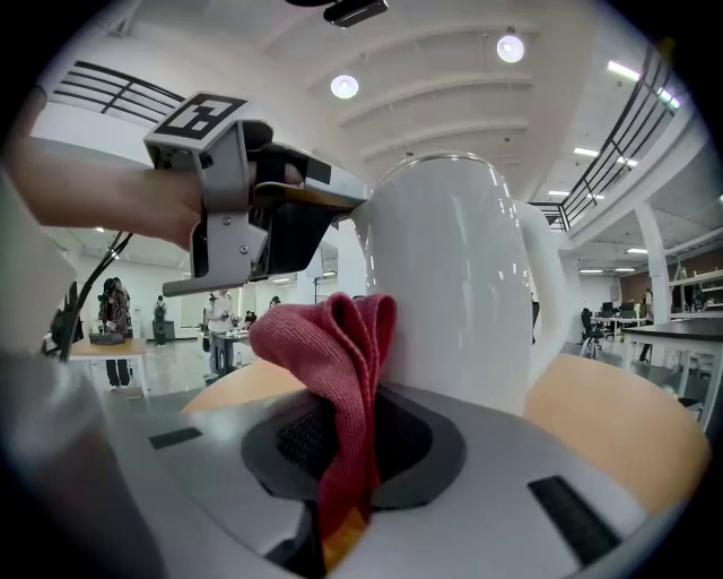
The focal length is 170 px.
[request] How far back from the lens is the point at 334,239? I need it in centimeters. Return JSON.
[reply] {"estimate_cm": 367.4}
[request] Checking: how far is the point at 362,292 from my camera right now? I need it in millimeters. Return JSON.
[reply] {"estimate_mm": 3414}
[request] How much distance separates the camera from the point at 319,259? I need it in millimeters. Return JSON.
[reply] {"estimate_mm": 2378}
